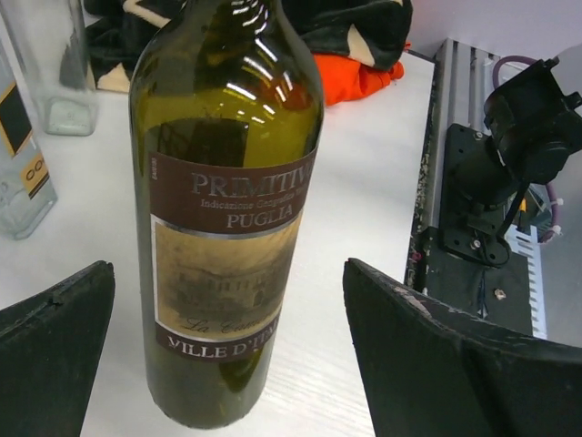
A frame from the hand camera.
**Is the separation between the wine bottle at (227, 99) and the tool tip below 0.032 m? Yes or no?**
No.

